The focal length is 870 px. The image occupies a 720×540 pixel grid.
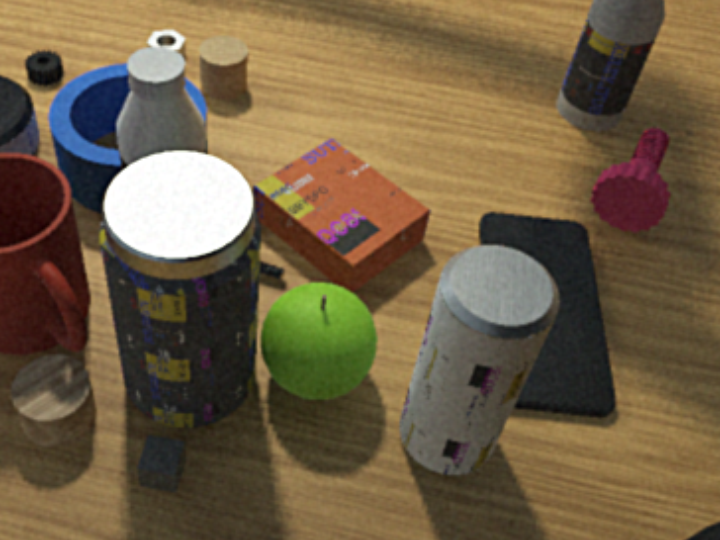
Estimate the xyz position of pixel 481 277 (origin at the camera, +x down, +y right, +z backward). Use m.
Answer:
(0.003, 0.053, -0.392)

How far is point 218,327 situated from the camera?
41.0 centimetres

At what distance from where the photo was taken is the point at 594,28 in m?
0.62

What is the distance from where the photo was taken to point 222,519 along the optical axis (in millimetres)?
446

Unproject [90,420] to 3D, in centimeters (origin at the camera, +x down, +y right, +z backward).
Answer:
(8.1, -14.6, -46.4)

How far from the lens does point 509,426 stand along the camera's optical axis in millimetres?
501

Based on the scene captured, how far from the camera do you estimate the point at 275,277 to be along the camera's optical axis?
21.69 inches

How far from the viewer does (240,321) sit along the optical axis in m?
0.42

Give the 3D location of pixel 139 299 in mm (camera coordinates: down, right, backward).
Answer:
(13, -99, -388)

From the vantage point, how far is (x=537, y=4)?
2.567 feet

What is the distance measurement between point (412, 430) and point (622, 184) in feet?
0.77

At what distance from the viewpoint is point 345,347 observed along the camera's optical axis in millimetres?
459

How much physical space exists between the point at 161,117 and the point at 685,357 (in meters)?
0.34

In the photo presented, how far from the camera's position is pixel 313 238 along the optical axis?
0.54 metres
